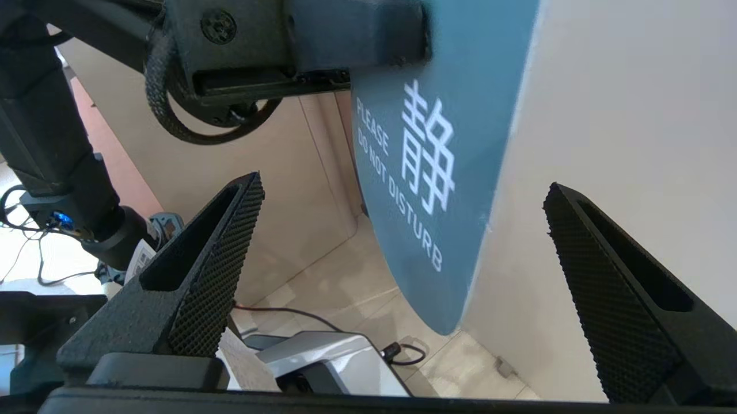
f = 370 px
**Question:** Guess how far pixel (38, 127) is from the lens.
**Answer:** 33.8 cm

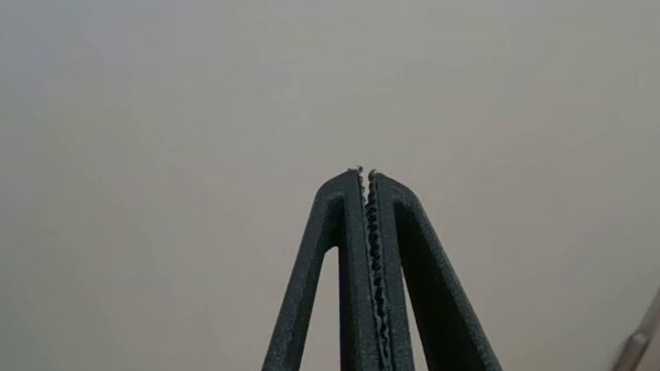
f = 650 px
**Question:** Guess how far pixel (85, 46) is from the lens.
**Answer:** 48.0 cm

